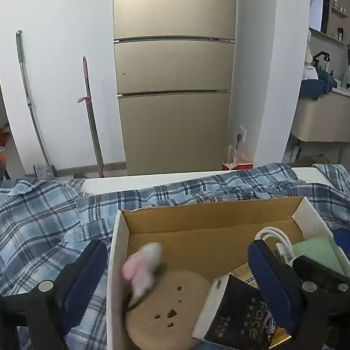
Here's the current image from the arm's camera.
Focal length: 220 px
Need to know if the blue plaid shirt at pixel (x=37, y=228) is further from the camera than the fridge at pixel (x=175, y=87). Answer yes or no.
no
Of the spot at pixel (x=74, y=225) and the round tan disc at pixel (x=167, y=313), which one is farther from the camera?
the spot at pixel (x=74, y=225)
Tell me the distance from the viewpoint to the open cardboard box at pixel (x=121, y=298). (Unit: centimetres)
about 16.6 cm
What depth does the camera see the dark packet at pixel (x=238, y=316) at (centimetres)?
about 11.2 cm
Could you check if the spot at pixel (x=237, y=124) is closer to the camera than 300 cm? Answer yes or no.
yes
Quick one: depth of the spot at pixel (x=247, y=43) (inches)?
about 44.3 in
